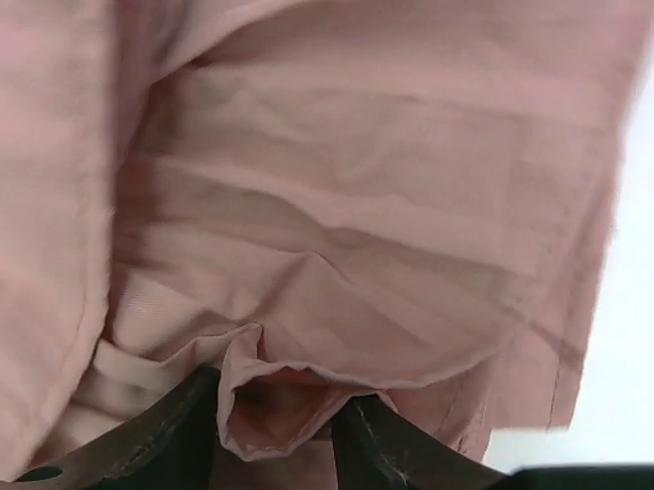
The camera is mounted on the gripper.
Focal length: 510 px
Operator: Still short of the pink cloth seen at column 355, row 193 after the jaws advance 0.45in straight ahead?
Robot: yep
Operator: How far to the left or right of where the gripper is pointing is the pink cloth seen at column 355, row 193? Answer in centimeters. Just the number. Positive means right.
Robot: 2.2
